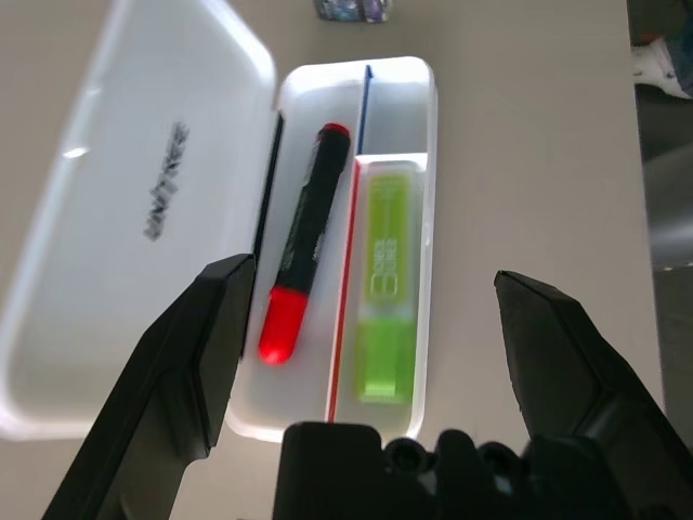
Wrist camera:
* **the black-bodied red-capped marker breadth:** 1.6 centimeters
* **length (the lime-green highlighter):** 10.9 centimeters
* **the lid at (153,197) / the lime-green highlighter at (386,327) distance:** 11.0 centimeters
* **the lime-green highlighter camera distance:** 18.6 centimeters
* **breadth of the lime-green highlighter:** 2.4 centimeters
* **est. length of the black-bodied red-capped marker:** 12.7 centimeters
